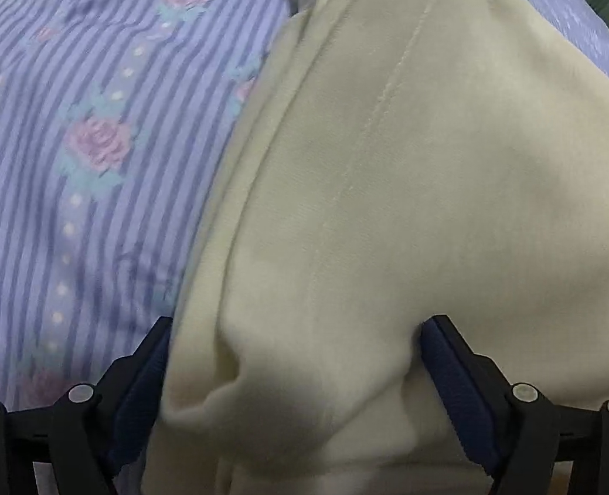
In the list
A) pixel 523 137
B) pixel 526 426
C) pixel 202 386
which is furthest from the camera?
pixel 523 137

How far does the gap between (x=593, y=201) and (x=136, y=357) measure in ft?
0.552

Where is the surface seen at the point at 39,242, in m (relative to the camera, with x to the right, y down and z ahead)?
(-0.098, 0.000, 0.109)

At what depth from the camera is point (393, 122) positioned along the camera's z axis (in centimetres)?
10.1

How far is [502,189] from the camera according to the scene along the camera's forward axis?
11.2 centimetres

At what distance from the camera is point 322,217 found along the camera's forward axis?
0.095 meters

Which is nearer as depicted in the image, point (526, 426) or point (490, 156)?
point (526, 426)

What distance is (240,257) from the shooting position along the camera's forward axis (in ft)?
0.286

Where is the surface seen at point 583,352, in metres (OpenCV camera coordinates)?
(0.109, 0.043, 0.108)

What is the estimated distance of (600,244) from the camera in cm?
11.0

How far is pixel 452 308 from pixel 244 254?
0.068m

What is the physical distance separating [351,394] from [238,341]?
0.115 feet

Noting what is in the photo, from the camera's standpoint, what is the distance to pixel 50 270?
0.359 feet

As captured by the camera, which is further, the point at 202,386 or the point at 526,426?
the point at 202,386

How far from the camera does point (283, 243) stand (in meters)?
0.091

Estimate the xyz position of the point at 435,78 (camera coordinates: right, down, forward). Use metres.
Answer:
(0.044, -0.055, 0.106)

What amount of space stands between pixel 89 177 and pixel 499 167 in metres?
0.149

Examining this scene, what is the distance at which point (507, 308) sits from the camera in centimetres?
11.3

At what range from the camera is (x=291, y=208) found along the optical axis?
93 millimetres

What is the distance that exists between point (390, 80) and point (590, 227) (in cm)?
9.8

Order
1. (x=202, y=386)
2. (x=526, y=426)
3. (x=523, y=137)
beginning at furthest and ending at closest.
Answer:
(x=523, y=137), (x=202, y=386), (x=526, y=426)

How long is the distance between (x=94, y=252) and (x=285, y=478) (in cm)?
9.9
